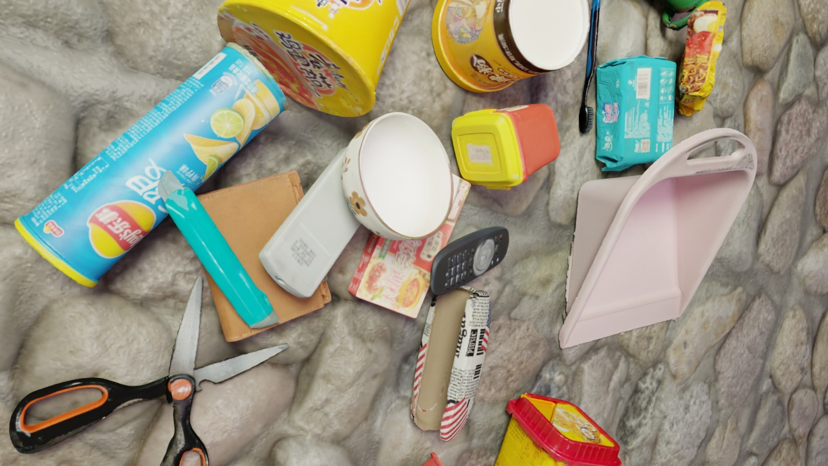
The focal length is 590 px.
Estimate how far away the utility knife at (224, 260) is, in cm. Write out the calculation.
Edges: (161, 177), (267, 326)
Real span parallel to the image plane ≈ 14.8 cm
Span in the image = √((267 − 161)² + (326 − 177)²) = 183 px
Distance from the camera = focal length × real span ÷ span in the image = 590 × 14.8 ÷ 183 = 47.7 cm
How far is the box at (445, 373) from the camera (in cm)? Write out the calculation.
Edges: (474, 289), (441, 439)
Real span parallel to the image plane ≈ 16.2 cm
Span in the image = √((474 − 441)² + (439 − 289)²) = 154 px
Distance from the camera = focal length × real span ÷ span in the image = 590 × 16.2 ÷ 154 = 62.1 cm
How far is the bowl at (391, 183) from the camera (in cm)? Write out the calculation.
Edges: (396, 111), (396, 239)
Real span parallel to the image plane ≈ 11.6 cm
Span in the image = 239 − 111 = 128 px
Distance from the camera = focal length × real span ÷ span in the image = 590 × 11.6 ÷ 128 = 53.5 cm
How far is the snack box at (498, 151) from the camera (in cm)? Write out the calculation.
Edges: (452, 144), (560, 144)
Real span parallel to the image plane ≈ 10.9 cm
Span in the image = 560 − 452 = 108 px
Distance from the camera = focal length × real span ÷ span in the image = 590 × 10.9 ÷ 108 = 59.5 cm
